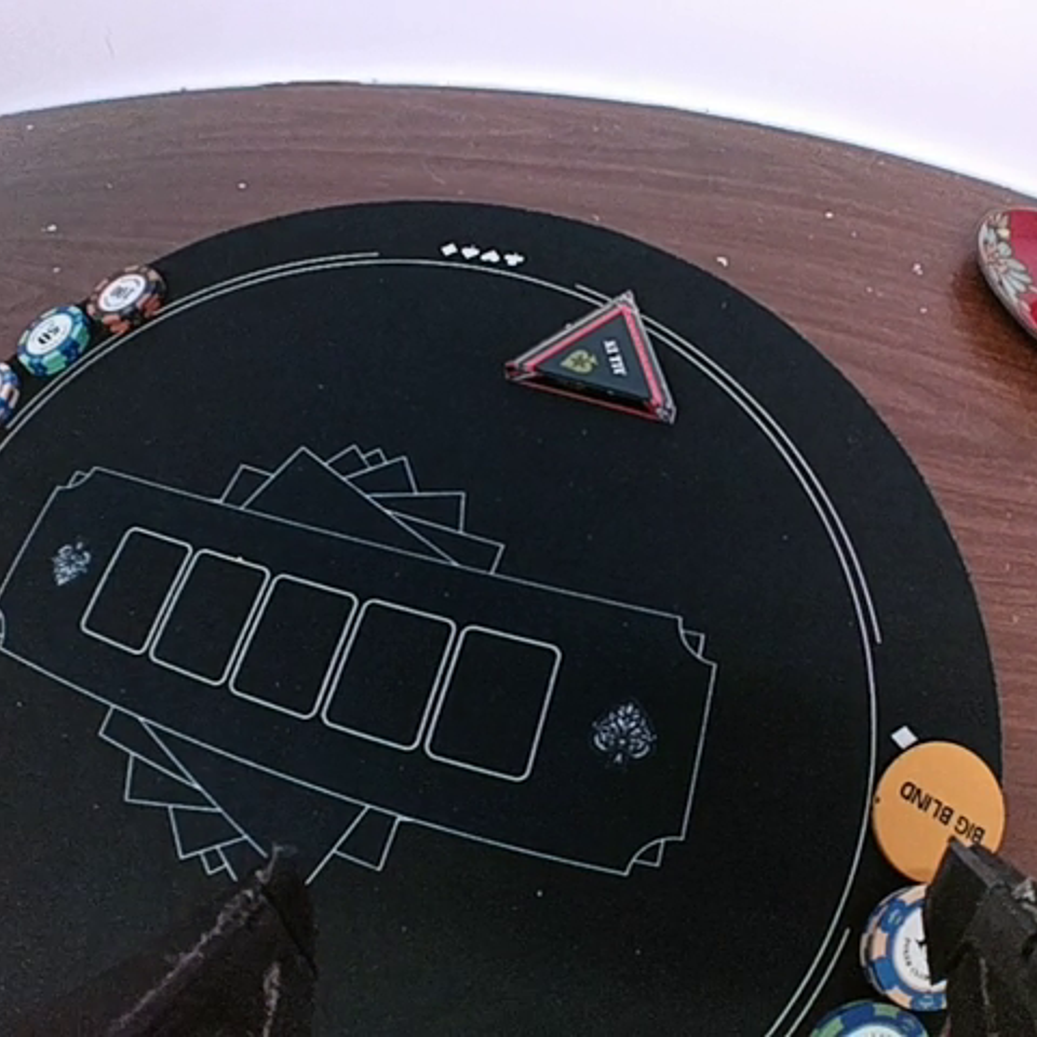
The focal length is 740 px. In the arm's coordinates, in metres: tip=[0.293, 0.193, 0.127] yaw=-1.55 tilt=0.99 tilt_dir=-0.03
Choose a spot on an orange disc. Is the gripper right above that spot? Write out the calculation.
Orange disc: at (938, 793)
Where the gripper would land: (600, 921)
Offset right in the picture ≈ 0.110 m
Offset up in the picture ≈ 0.033 m
Picture right, in the arm's axes = (cos(yaw), sin(yaw)) = (cos(-1.55), sin(-1.55)) = (0.021, -1.000)
Picture up, in the arm's axes = (-sin(yaw), cos(yaw)) = (1.000, 0.021)
Move = offset right * picture right + offset up * picture up = 0.110 * (0.021, -1.000) + 0.033 * (1.000, 0.021) = (0.035, -0.109) m
New position = tip + move = (0.293, 0.193) + (0.035, -0.109) = (0.328, 0.084) m
Distance to move = sqrt(0.035^2 + (-0.109)^2) = 0.114 m
Lined up (within 0.02 m)? 0.114 >= 0.02, so no
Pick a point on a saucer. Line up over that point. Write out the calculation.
Saucer: at (1029, 247)
Where the gripper would land: (600, 921)
Offset right in the picture ≈ 0.257 m
Offset up in the picture ≈ 0.332 m
Picture right, in the arm's axes = (cos(yaw), sin(yaw)) = (cos(-1.55), sin(-1.55)) = (0.021, -1.000)
Picture up, in the arm's axes = (-sin(yaw), cos(yaw)) = (1.000, 0.021)
Move = offset right * picture right + offset up * picture up = 0.257 * (0.021, -1.000) + 0.332 * (1.000, 0.021) = (0.337, -0.250) m
New position = tip + move = (0.293, 0.193) + (0.337, -0.250) = (0.630, -0.057) m
Distance to move = sqrt(0.337^2 + (-0.250)^2) = 0.420 m
Lined up to begin with (within 0.02 m)? 0.420 >= 0.02, so no
